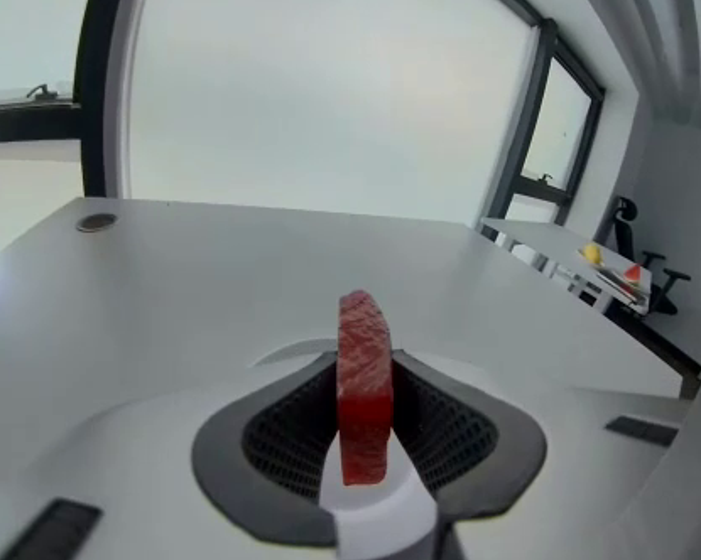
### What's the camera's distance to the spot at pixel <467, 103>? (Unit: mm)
838 mm.

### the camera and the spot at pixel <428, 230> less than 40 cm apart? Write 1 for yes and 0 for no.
0

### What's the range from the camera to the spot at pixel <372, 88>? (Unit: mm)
About 692 mm from the camera.

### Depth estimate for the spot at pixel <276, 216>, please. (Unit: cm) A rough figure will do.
Roughly 47 cm.

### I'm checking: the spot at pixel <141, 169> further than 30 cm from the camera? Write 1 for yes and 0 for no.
1

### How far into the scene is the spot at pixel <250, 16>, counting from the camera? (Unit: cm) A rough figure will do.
45 cm from the camera.

